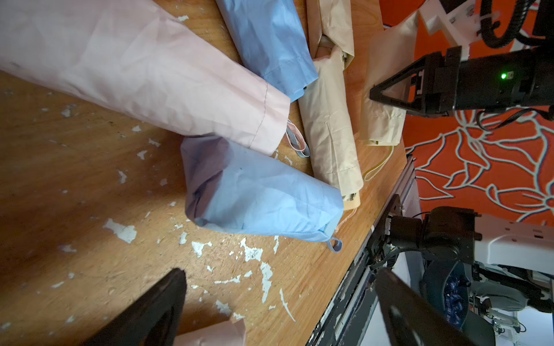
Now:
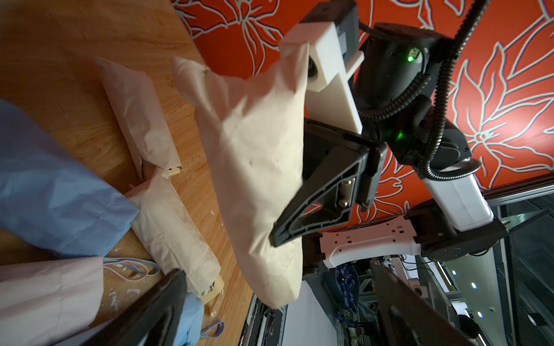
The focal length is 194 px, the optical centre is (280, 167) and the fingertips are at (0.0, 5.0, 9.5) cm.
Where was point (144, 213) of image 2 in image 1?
[320, 83]
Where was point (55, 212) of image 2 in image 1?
[273, 28]
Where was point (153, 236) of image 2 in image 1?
[320, 112]
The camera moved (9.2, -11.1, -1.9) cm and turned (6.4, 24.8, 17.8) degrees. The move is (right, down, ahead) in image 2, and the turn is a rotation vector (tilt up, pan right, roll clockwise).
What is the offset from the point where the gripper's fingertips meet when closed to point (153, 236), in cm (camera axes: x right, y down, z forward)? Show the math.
Match in image 1: (320, 112)
Lens distortion: small, but non-square pixels can throw off triangulation
Depth ≈ 24.6 cm
Right of the camera ≈ -16.1 cm
Down from the camera ≈ 8.1 cm
Offset = (right, down, depth) - fingertips = (-16.1, 8.1, 24.6) - (0.0, 5.0, 9.5) = (-16.1, 3.1, 15.1) cm
Between the fingers? no
